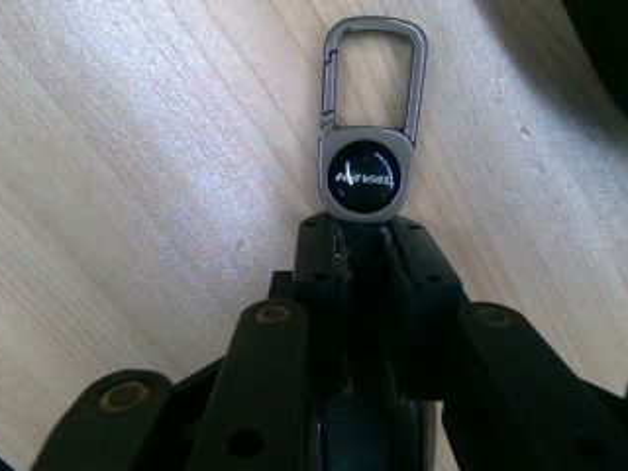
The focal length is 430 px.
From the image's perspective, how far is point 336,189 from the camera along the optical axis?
0.08 meters

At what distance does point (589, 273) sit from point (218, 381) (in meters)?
0.10

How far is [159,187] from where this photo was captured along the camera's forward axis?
10.4cm

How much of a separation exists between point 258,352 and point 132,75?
0.07m

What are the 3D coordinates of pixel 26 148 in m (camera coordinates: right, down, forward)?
(-0.069, -0.021, 0.103)

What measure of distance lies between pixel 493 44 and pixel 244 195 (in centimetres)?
6.6

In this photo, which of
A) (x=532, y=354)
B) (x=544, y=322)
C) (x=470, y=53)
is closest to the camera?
(x=532, y=354)

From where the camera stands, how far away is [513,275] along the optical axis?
0.355 ft

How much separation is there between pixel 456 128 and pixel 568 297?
5.4cm

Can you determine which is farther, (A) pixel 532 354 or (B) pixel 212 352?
(B) pixel 212 352

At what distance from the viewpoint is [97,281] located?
0.11 m

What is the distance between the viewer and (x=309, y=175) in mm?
102

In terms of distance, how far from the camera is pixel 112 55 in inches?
3.75

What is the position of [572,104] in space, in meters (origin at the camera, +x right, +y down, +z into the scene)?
(0.058, -0.029, 0.094)

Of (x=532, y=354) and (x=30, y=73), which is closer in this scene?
(x=532, y=354)

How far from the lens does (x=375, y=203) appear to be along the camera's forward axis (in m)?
0.08

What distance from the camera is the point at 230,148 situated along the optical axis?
10.1cm

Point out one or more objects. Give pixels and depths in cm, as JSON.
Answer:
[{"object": "grey carabiner keychain", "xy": [369, 148], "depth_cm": 8.0}]
